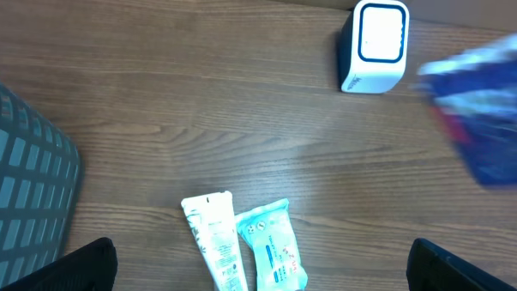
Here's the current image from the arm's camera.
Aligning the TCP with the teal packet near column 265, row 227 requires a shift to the right.
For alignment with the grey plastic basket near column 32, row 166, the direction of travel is left.
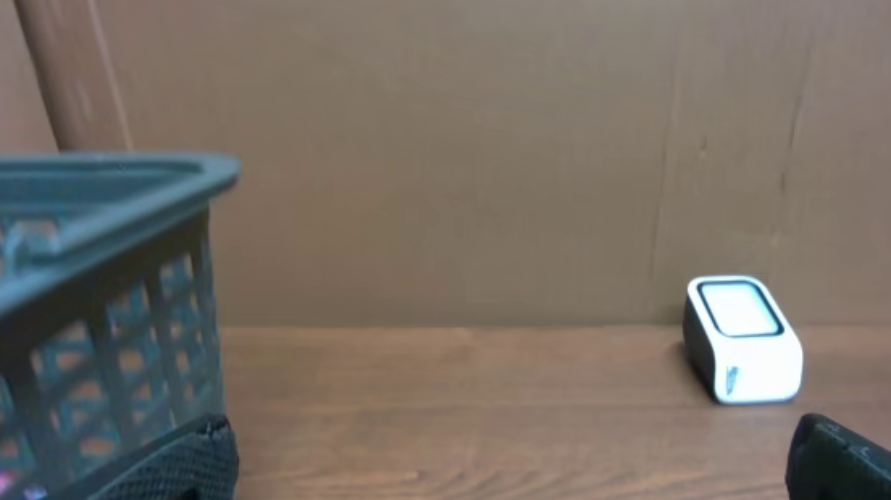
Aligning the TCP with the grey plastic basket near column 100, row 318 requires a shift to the left.
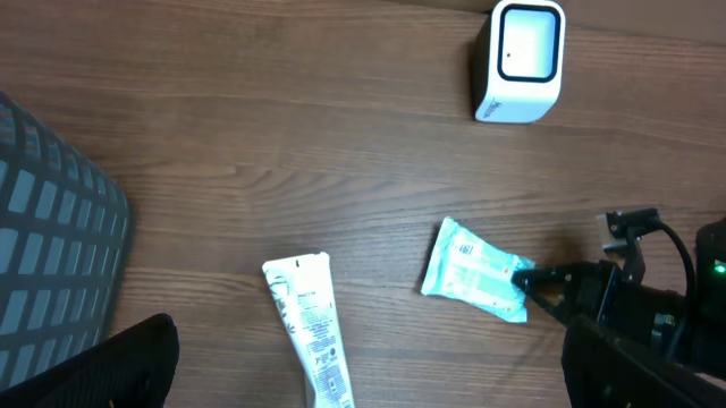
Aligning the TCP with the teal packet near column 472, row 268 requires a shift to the right.
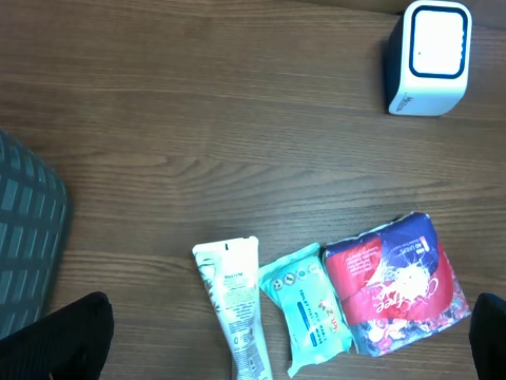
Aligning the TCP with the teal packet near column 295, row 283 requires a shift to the right.
